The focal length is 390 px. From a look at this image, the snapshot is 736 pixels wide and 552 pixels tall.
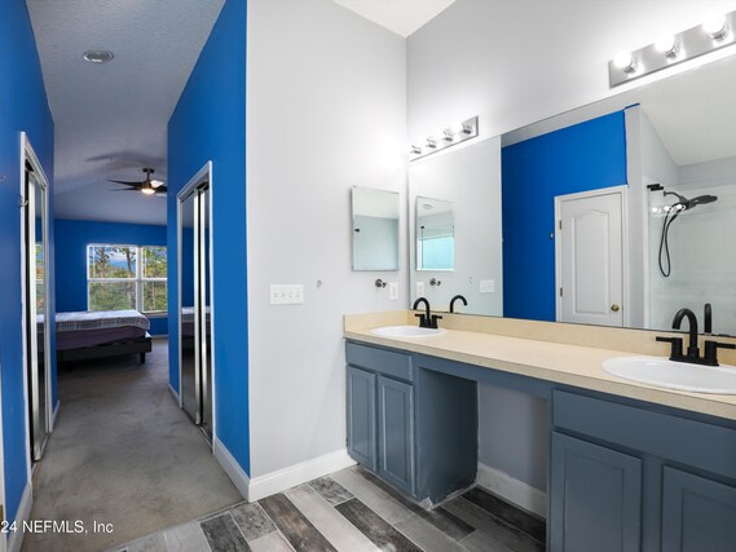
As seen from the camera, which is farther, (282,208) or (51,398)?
(51,398)

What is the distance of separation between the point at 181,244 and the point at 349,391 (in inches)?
90.2

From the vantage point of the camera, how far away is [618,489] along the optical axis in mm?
1273

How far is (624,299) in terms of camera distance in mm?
1757

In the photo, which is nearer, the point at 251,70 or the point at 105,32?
the point at 251,70

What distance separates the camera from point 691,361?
1.47 meters

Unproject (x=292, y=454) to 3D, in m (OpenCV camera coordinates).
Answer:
(-0.46, 1.10, 2.44)

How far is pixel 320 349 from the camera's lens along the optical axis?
8.33ft

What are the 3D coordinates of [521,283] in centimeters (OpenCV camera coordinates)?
(87, 4, 219)

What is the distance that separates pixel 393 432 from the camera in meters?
2.23

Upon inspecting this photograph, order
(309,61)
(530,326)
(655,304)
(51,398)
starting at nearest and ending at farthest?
(655,304)
(530,326)
(309,61)
(51,398)

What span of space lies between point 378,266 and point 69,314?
21.2 ft

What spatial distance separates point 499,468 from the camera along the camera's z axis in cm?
226

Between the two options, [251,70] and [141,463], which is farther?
[141,463]

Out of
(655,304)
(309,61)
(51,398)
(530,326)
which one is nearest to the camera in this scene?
(655,304)

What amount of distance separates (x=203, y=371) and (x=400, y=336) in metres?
1.81

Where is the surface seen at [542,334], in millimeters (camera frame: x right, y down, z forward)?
(938, 312, 2071)

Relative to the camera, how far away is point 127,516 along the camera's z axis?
218 centimetres

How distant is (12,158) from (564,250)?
2937mm

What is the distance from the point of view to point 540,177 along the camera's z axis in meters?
2.13

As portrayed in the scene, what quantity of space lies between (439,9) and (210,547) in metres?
3.46

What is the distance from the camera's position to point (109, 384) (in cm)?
496

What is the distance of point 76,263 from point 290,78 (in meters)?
8.27
